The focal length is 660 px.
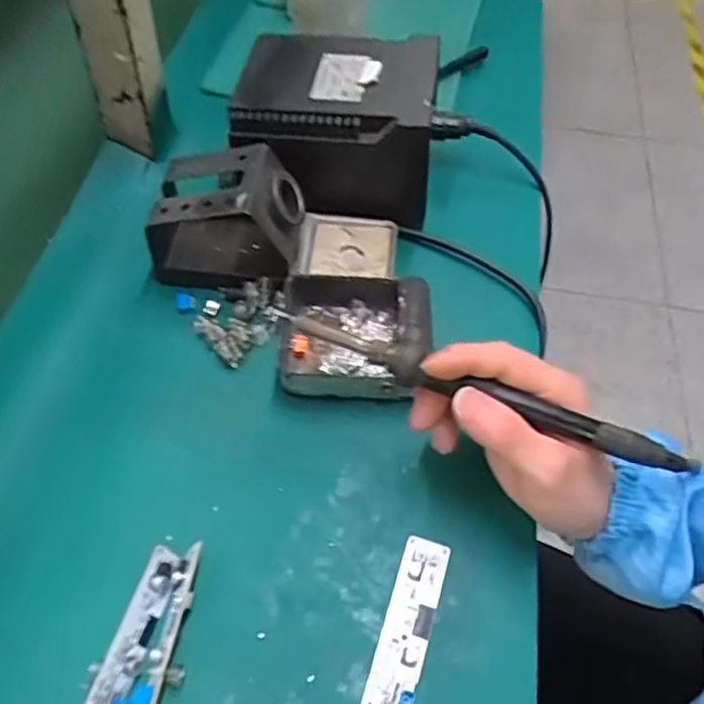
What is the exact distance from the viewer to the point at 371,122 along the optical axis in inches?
17.22

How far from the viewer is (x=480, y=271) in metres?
0.476

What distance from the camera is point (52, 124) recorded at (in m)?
0.500

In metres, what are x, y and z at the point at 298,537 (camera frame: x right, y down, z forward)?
(-0.029, 0.100, 0.356)

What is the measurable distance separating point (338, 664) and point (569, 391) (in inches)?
6.87

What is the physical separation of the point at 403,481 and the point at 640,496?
0.124 m

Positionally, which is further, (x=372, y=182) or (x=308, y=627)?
(x=372, y=182)

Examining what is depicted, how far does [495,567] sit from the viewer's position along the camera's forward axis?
0.354 meters

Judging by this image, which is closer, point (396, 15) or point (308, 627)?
point (308, 627)

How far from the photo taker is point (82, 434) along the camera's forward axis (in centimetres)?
38.1

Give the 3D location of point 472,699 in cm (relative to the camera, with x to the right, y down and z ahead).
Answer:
(5.8, 16.7, 31.8)

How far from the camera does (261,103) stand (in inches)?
17.73

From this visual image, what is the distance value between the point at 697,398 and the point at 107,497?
1263 mm

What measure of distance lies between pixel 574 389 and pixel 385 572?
136mm

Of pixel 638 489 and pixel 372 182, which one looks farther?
pixel 372 182

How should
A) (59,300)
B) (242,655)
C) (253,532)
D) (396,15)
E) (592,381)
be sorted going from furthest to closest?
(592,381), (396,15), (59,300), (253,532), (242,655)

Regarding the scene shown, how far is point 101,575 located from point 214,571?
5.7 centimetres

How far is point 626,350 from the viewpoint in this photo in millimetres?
1336

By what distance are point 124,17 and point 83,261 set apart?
0.167 m

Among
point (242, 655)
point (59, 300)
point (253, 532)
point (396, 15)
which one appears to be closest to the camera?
point (242, 655)

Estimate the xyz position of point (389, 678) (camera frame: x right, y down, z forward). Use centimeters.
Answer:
(1.7, 14.4, 29.3)

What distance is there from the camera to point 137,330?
0.438m

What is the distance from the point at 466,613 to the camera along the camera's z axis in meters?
0.338
